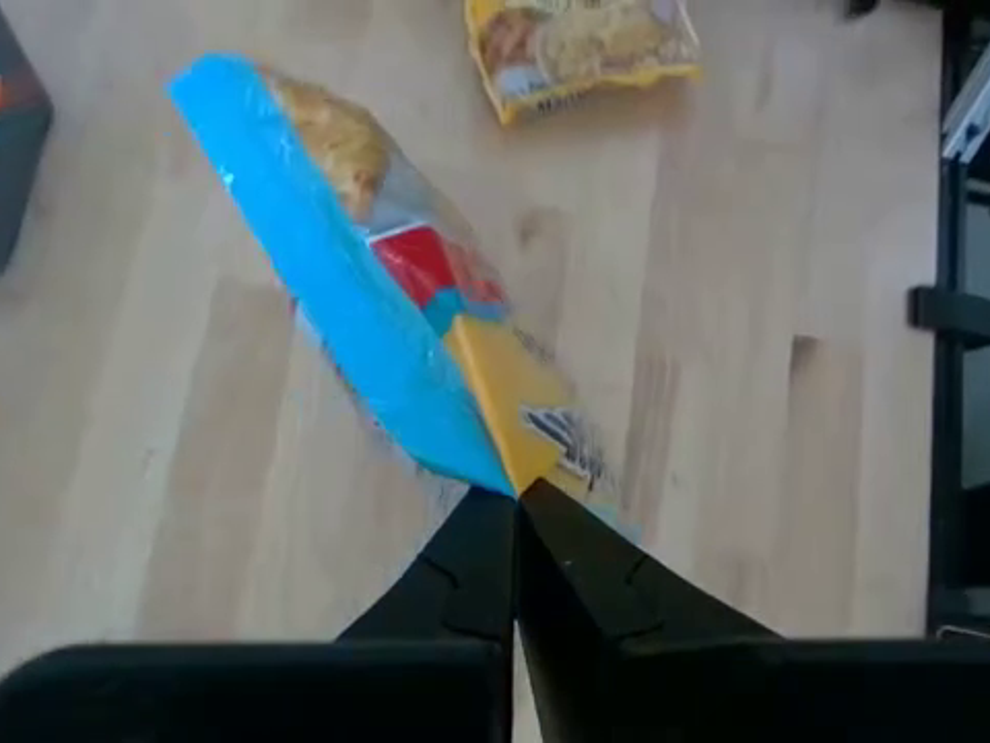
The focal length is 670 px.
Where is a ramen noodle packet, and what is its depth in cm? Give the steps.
Position in the image: (562, 50)
Endpoints: (477, 61), (696, 61)
Size in pixels = 696 - 477 = 219 px
Actual size: about 12.7 cm
Depth = focal length * actual size / size in pixels = 670 * 12.7 / 219 = 38.9 cm
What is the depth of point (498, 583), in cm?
6.9
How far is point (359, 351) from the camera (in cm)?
10.7
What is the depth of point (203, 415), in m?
0.345
